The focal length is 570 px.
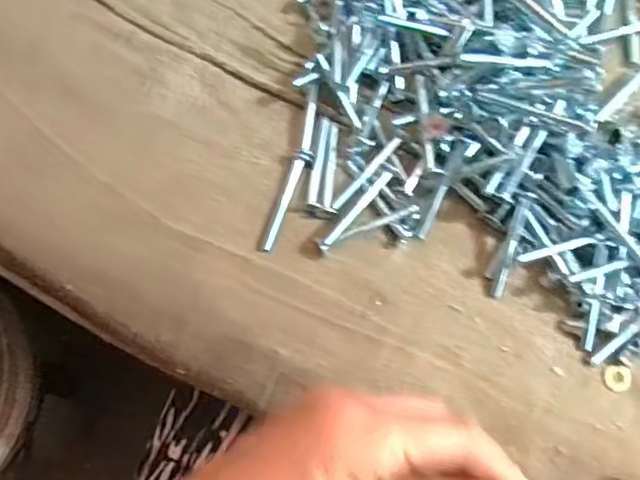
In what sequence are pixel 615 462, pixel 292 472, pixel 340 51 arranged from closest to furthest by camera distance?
1. pixel 292 472
2. pixel 615 462
3. pixel 340 51

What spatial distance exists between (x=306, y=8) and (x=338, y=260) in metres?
0.153

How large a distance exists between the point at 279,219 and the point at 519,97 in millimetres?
139

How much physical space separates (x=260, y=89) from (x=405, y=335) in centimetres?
16.1

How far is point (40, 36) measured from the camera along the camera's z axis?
0.349m

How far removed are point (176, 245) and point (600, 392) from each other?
0.767ft

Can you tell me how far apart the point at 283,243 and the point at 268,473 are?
0.475 feet

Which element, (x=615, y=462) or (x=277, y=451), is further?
(x=615, y=462)

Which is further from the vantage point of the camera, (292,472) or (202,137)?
(202,137)

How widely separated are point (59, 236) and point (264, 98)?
0.138m

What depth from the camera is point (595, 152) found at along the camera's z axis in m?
0.292

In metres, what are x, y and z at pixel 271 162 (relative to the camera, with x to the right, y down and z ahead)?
(-0.026, -0.042, 0.325)

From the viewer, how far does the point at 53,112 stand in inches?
13.35

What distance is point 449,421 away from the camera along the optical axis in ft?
0.663

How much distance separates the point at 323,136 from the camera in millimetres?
326

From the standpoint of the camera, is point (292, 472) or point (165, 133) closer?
point (292, 472)

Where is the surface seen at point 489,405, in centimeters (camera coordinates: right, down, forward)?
(8.4, 8.2, 27.6)

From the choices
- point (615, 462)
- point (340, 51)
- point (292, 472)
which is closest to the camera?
point (292, 472)

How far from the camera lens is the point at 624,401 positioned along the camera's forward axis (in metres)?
0.279

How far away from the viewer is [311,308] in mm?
299

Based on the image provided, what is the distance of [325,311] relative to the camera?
298 millimetres

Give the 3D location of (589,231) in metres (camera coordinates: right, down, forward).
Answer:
(0.139, -0.004, 0.293)

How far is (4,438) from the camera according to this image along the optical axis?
0.553 metres
